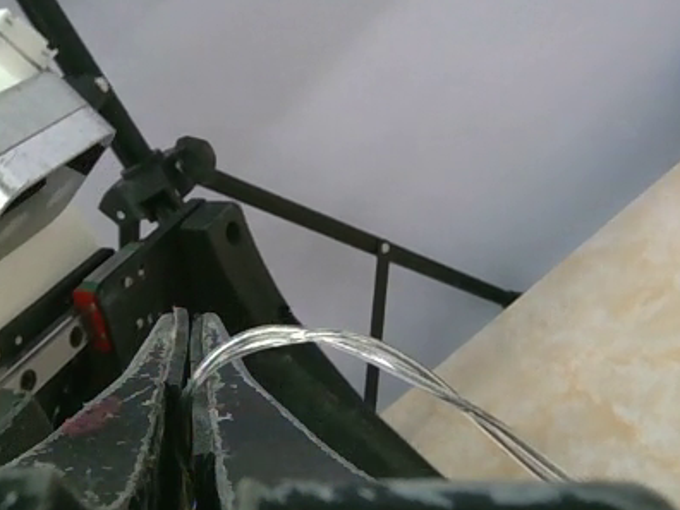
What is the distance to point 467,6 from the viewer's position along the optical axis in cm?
52.5

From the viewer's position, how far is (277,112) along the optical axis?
502 millimetres

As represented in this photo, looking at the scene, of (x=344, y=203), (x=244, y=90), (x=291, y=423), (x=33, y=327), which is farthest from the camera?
(x=344, y=203)

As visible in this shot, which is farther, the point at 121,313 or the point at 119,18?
the point at 119,18

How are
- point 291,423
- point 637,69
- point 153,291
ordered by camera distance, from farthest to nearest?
point 637,69, point 153,291, point 291,423

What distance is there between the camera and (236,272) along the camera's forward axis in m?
0.230

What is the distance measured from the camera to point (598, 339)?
472 millimetres

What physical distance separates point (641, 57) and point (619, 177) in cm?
8.9

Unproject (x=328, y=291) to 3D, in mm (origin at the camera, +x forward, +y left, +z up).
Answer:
(542, 10, -26)

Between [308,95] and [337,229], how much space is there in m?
0.100

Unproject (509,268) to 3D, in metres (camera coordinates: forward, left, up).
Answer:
(0.587, -0.123, -0.010)

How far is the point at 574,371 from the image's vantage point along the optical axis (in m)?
0.465

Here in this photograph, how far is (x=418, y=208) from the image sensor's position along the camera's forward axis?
0.556 meters

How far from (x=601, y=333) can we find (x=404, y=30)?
23.2 cm

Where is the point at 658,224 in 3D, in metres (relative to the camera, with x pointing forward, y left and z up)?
(0.512, -0.199, 0.020)

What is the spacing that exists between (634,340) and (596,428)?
2.37 inches

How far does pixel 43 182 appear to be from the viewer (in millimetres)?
162

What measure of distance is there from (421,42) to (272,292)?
331 mm

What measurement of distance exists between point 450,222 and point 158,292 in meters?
0.372

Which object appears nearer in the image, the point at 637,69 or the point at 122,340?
the point at 122,340

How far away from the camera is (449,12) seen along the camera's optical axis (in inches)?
20.54

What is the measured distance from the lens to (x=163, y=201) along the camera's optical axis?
0.374 m

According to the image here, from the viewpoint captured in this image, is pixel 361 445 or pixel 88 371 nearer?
pixel 88 371
